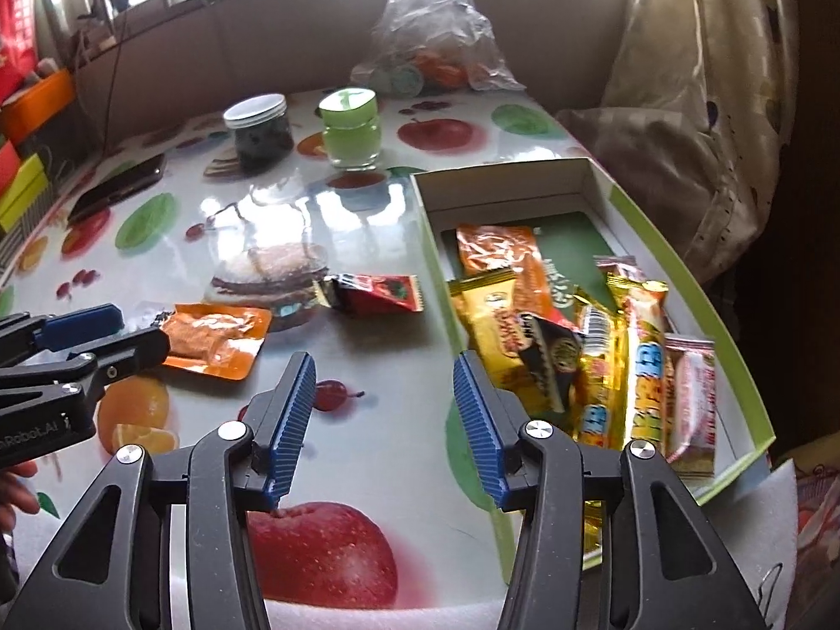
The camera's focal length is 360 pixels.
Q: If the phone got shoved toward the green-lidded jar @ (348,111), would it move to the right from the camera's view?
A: yes
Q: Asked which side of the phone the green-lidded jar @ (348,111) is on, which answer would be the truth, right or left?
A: right
